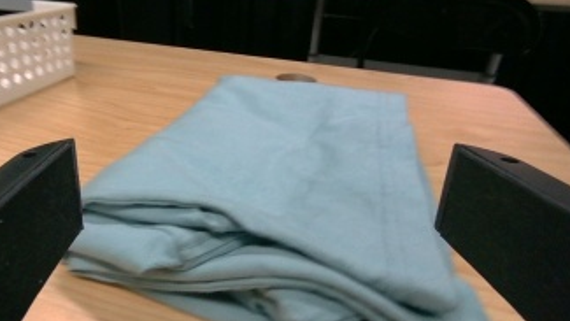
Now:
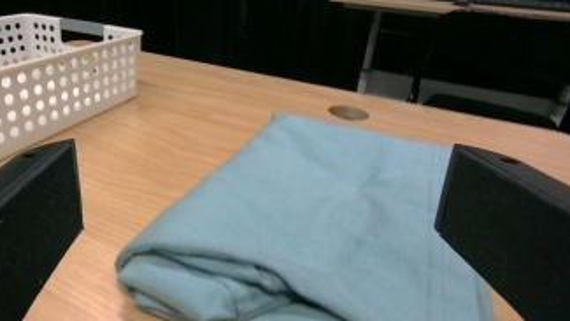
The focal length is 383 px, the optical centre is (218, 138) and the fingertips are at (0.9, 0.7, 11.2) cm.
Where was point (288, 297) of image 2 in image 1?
[239, 239]
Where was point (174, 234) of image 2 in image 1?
[110, 187]
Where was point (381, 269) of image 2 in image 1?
[335, 205]
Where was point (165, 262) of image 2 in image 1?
[101, 219]
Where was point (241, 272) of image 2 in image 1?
[184, 216]
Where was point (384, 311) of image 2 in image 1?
[341, 240]
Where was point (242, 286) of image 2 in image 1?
[187, 232]
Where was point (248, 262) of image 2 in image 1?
[191, 204]
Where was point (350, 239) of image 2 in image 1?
[303, 182]
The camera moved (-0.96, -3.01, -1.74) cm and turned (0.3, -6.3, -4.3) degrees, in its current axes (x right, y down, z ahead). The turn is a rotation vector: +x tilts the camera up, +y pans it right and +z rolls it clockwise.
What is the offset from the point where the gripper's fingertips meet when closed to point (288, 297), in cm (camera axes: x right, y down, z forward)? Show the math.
Match in image 1: (239, 239)
Lens distortion: small
Corrected for the turn = (239, 239) rotated by (-0.3, 6.3, 4.3) degrees = (274, 245)
Disparity in y = 245 − 297 = -52 px
Pixels from centre = 245 − 138 = 107 px
Depth = (focal length × move down − pixels from centre × move ahead) ÷ disparity = (383 × (-3.01) − 107 × (-1.74)) ÷ (-52) = (-1152.83 − (-186.18)) ÷ (-52) = -966.65 ÷ (-52) = 18.6 cm
Right of the camera = (x − centre x) × depth ÷ focal length = (288 − 218) × 18.6 ÷ 383 = 3.4 cm
Down from the camera = (y − centre y) × depth ÷ focal length = (297 − 138) × 18.6 ÷ 383 = 7.7 cm
From the fingertips = (right, down, depth) − fingertips = (3.4, 7.7, 18.6) − (0.9, 0.7, 11.2) = (2.5, 7.0, 7.4) cm
Is that point where the fingertips would close? no
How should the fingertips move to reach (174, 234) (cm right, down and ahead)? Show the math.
Match in image 1: (110, 187)
Lens distortion: small
Corrected for the turn = (110, 187) rotated by (-0.3, 6.3, 4.3) degrees = (151, 181)
Disparity in y = 181 − 234 = -53 px
Pixels from centre = 181 − 138 = 43 px
Depth = (focal length × move down − pixels from centre × move ahead) ÷ disparity = (383 × (-3.01) − 43 × (-1.74)) ÷ (-53) = (-1152.83 − (-74.82)) ÷ (-53) = -1078.01 ÷ (-53) = 20.3 cm
Right of the camera = (x − centre x) × depth ÷ focal length = (174 − 218) × 20.3 ÷ 383 = -2.3 cm
Down from the camera = (y − centre y) × depth ÷ focal length = (234 − 138) × 20.3 ÷ 383 = 5.1 cm
From the fingertips = (right, down, depth) − fingertips = (-2.3, 5.1, 20.3) − (0.9, 0.7, 11.2) = (-3.2, 4.4, 9.1) cm
Is that point where the fingertips would close? no
